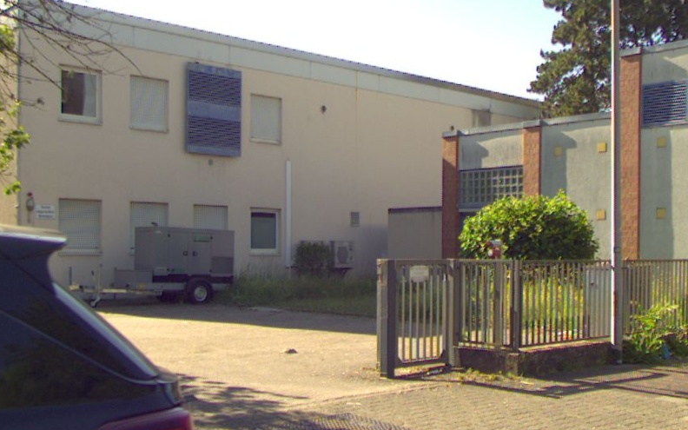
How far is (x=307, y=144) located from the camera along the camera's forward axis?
30180 millimetres

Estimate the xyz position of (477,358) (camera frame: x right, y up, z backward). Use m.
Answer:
(1.63, -1.70, -10.59)

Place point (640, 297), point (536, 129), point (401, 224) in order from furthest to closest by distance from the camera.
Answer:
point (401, 224)
point (536, 129)
point (640, 297)

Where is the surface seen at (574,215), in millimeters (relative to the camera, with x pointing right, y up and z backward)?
(4897, -17, -18633)

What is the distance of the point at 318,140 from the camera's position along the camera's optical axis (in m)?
30.5

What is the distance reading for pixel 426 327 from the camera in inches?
414

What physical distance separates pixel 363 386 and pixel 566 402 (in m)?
2.03

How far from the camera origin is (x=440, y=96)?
1384 inches

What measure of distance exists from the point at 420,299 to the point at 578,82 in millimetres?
26559

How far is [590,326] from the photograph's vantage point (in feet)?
45.8

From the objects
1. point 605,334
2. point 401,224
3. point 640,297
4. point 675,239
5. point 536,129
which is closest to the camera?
point 605,334

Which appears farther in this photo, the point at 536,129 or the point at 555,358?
the point at 536,129

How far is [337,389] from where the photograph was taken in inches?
337

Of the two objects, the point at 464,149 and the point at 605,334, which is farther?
the point at 464,149

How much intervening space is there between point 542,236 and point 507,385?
956 centimetres

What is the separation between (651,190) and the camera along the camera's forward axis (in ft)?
68.2

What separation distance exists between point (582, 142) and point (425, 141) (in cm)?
1269

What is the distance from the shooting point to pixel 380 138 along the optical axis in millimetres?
32658

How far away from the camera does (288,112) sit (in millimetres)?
29562

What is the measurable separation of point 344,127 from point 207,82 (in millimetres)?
6158

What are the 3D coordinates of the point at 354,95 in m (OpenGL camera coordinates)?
(0.37, 4.19, -31.77)

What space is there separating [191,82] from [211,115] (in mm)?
1168

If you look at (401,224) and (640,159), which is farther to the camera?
(401,224)
